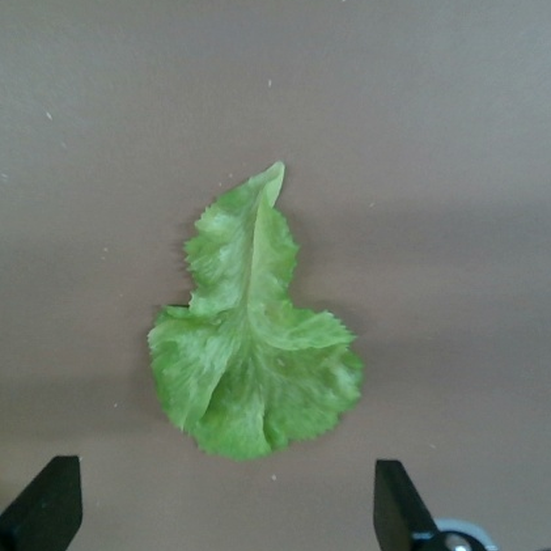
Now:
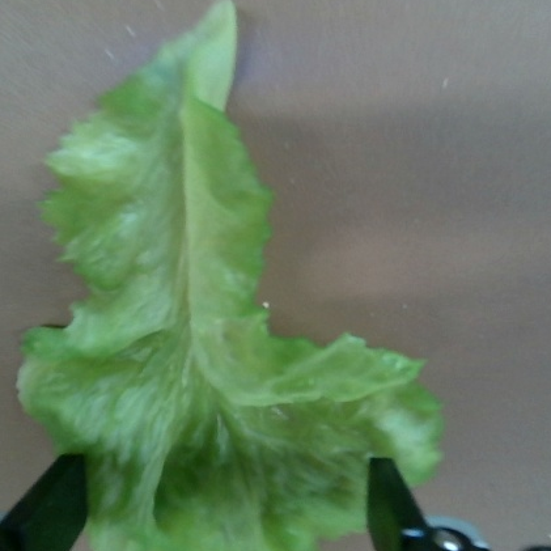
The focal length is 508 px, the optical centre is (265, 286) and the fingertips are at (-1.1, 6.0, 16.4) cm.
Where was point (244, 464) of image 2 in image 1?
[260, 385]
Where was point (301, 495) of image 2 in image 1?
[286, 407]
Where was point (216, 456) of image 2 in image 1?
[246, 379]
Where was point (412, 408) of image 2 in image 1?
[348, 366]
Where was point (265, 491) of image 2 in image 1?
[267, 403]
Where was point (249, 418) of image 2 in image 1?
[265, 361]
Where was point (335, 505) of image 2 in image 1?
[303, 416]
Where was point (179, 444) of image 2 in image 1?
[228, 370]
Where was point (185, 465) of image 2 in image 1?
[227, 382]
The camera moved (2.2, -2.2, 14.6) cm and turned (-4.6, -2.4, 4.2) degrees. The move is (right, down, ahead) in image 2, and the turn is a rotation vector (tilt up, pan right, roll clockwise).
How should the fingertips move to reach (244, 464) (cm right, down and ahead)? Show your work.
Same point in image 1: (260, 385)
Lens distortion: small
Corrected for the turn = (260, 385) rotated by (4.6, 2.4, -4.2) degrees = (287, 343)
Shift in y = 343 − 464 = -121 px
Pixels from centre = 343 − 286 = 57 px
Depth = (focal length × move down − pixels from centre × move ahead) / shift = (508 × (-2.2) − 57 × 14.6) / (-121) = (-1117.6 − 832.2) / (-121) = -1949.8 / (-121) = 16.1 cm
Right of the camera = (x − centre x) × depth / focal length = (244 − 265) × 16.1 / 508 = -0.7 cm
Down from the camera = (y − centre y) × depth / focal length = (464 − 286) × 16.1 / 508 = 5.6 cm
From the fingertips = (right, down, depth) − fingertips = (-0.7, 5.6, 16.1) − (-1.1, 6.0, 16.4) = (0.4, -0.4, -0.3) cm
Between the fingers? yes
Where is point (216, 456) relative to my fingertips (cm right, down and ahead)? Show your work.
Same point in image 1: (246, 379)
Lens distortion: small
Corrected for the turn = (246, 379) rotated by (4.6, 2.4, -4.2) degrees = (273, 338)
Shift in y = 338 − 456 = -118 px
Pixels from centre = 338 − 286 = 52 px
Depth = (focal length × move down − pixels from centre × move ahead) / shift = (508 × (-2.2) − 52 × 14.6) / (-118) = (-1117.6 − 759.2) / (-118) = -1876.8 / (-118) = 15.9 cm
Right of the camera = (x − centre x) × depth / focal length = (216 − 265) × 15.9 / 508 = -1.5 cm
Down from the camera = (y − centre y) × depth / focal length = (456 − 286) × 15.9 / 508 = 5.3 cm
From the fingertips = (right, down, depth) − fingertips = (-1.5, 5.3, 15.9) − (-1.1, 6.0, 16.4) = (-0.4, -0.7, -0.5) cm
Between the fingers? yes
